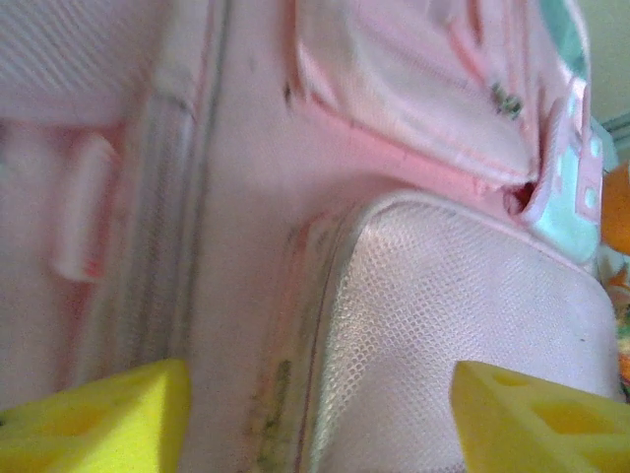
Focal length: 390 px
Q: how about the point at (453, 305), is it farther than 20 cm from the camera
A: no
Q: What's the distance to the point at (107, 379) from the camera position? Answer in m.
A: 0.078 m
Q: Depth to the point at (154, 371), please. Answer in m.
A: 0.082 m
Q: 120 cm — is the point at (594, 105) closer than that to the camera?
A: yes
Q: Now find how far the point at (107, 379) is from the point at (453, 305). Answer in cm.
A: 10.0 cm
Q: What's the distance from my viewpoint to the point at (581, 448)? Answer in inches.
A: 2.3 in
